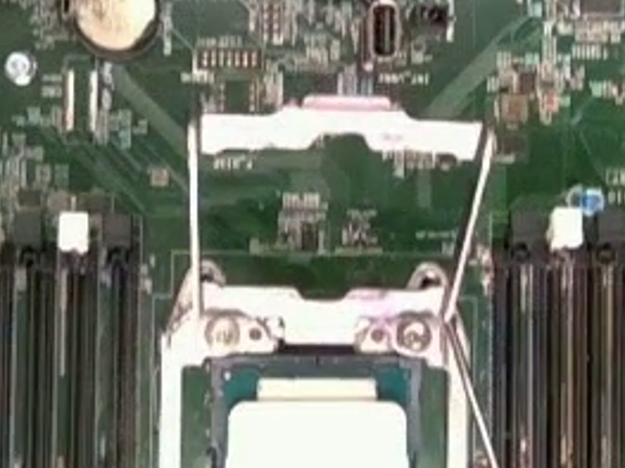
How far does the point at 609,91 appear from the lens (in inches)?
9.46

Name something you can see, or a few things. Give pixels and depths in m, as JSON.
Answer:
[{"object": "motherboard socket", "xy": [312, 333], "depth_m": 0.231}, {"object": "cpu", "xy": [302, 454], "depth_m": 0.228}]

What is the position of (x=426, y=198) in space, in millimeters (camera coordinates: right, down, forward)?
(28, -9, 238)

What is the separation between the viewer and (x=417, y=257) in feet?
0.780

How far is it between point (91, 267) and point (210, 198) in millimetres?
33

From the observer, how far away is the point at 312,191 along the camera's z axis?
0.772 feet

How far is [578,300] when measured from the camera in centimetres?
23.6

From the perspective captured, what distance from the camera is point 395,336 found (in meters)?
0.232

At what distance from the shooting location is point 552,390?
0.237m

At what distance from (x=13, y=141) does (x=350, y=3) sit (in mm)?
91

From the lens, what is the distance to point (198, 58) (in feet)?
0.763

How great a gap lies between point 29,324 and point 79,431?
0.094 feet

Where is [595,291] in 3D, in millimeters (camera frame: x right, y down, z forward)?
(69, 14, 236)

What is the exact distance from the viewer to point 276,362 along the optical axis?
0.232 m
